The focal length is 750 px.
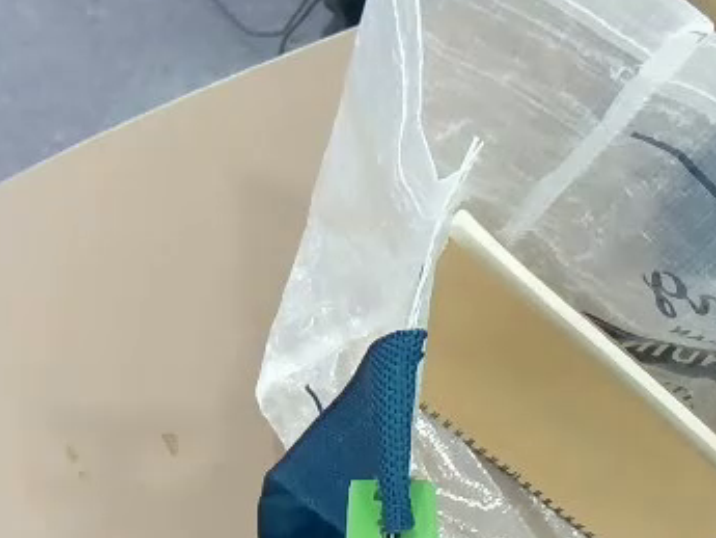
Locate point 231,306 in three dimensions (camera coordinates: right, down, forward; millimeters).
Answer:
(-74, 21, 437)

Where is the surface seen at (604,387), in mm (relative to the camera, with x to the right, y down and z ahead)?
(103, 49, 300)

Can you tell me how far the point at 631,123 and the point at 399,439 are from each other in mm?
142

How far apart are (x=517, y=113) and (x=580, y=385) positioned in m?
0.128

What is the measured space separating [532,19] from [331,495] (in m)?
0.142

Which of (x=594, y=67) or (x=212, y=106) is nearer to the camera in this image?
(x=594, y=67)

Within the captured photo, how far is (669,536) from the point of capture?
0.357 m

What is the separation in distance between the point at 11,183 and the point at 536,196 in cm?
33.2

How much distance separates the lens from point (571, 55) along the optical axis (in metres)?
0.211

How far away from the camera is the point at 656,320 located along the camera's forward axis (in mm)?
318

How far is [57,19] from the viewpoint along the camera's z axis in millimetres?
1401

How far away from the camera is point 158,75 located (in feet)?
4.532

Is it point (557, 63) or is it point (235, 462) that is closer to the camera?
point (557, 63)

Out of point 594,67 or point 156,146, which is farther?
point 156,146

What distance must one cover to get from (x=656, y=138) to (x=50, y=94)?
135.9 cm

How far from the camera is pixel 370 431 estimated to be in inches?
5.55

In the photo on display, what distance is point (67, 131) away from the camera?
1.340 metres

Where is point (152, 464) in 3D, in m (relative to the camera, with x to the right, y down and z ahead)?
(-0.118, 0.110, 0.410)

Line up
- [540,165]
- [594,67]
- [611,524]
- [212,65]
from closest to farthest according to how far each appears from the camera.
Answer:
1. [594,67]
2. [540,165]
3. [611,524]
4. [212,65]

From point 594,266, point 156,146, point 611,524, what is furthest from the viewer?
point 156,146

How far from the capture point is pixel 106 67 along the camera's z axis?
1379 millimetres

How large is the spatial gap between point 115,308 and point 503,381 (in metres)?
0.230

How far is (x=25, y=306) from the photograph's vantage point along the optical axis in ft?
1.398
